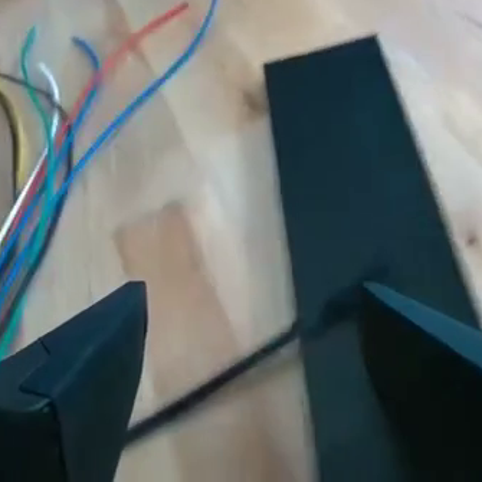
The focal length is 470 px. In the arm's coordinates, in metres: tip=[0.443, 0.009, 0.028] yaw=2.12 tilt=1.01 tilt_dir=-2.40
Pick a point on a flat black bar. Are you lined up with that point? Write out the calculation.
Flat black bar: at (356, 210)
Spot straight below the gripper: (289, 361)
Offset right in the image ≈ 0.029 m
Offset up in the image ≈ 0.049 m
Image right, in the arm's axes = (cos(yaw), sin(yaw)) = (cos(2.12), sin(2.12)) = (-0.522, 0.853)
Image up, in the arm's axes = (-sin(yaw), cos(yaw)) = (-0.853, -0.522)
Move = offset right × image right + offset up × image up = 0.029 × (-0.522, 0.853) + 0.049 × (-0.853, -0.522) = (-0.057, -0.001) m
Target = tip + move = (0.443, 0.009) + (-0.057, -0.001) = (0.386, 0.008) m
Distance to move = √((-0.057)² + (-0.001)²) = 0.057 m
Lined up (within 0.02 m)? 0.057 ≥ 0.02, so no
